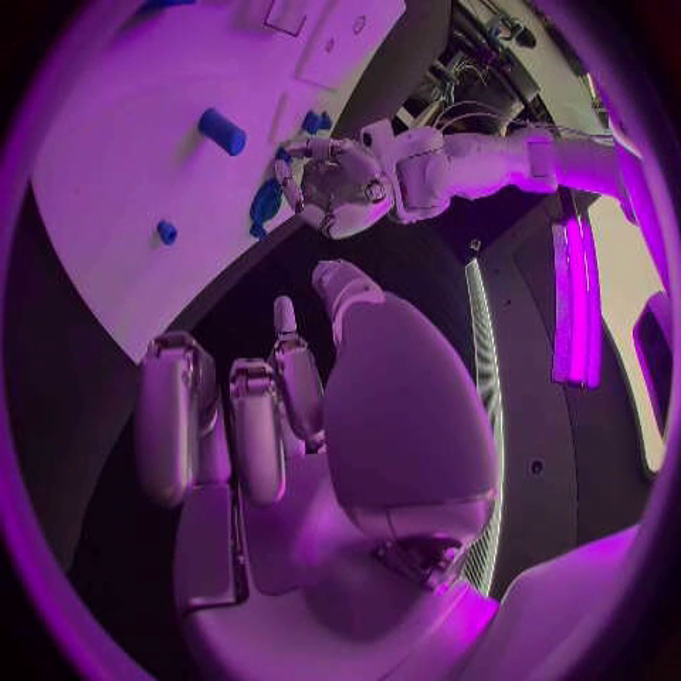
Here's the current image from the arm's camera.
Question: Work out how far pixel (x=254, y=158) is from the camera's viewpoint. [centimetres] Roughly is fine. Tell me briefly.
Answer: In this image, the depth of pixel (x=254, y=158) is roughly 17 cm.

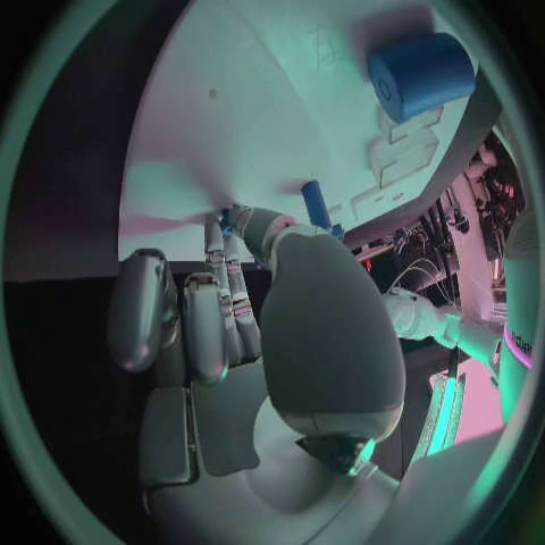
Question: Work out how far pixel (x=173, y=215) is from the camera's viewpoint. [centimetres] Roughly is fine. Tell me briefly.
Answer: In this image, the depth of pixel (x=173, y=215) is roughly 11 cm.

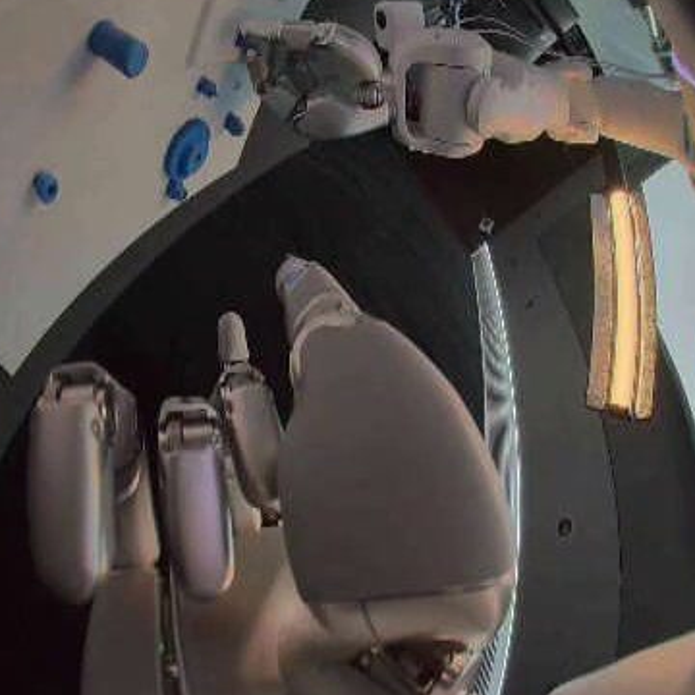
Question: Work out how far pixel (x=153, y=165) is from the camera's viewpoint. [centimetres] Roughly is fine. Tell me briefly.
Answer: In this image, the depth of pixel (x=153, y=165) is roughly 19 cm.

